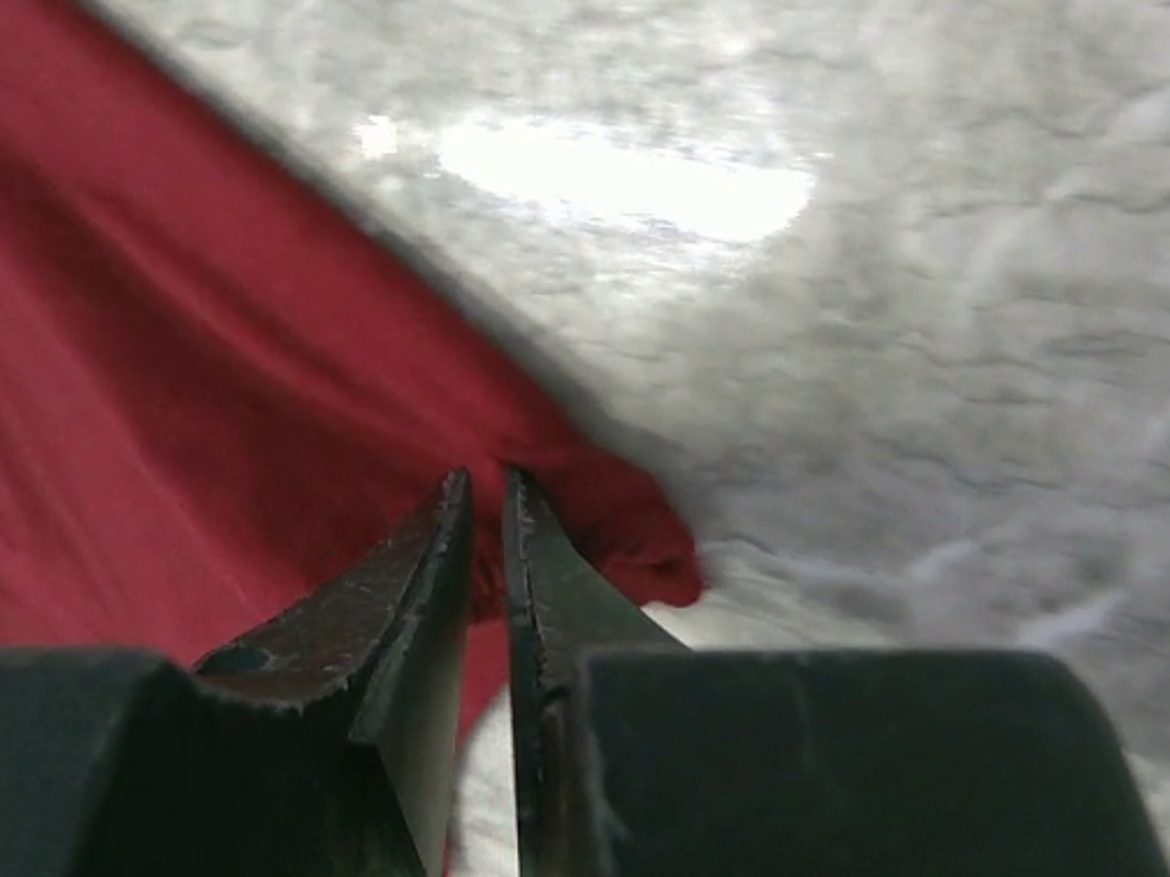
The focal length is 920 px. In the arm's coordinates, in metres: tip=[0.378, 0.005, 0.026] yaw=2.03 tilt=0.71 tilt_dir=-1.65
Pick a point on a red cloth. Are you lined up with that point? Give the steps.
Red cloth: at (145, 386)
Where the gripper would land, going straight down: (516, 468)
Offset right in the image ≈ -0.100 m
Offset up in the image ≈ -0.015 m, ignoring height (the point only appears above the landing spot because of the viewpoint)
Image right, in the arm's axes = (cos(yaw), sin(yaw)) = (cos(2.03), sin(2.03)) = (-0.443, 0.896)
Image up, in the arm's axes = (-sin(yaw), cos(yaw)) = (-0.896, -0.443)
Move = offset right × image right + offset up × image up = -0.100 × (-0.443, 0.896) + (-0.015) × (-0.896, -0.443) = (0.058, -0.083) m
Goal = tip + move = (0.378, 0.005) + (0.058, -0.083) = (0.436, -0.078) m
Length of the move = √(0.058² + (-0.083)²) = 0.101 m
Lined up (within 0.02 m)? 0.101 ≥ 0.02, so no
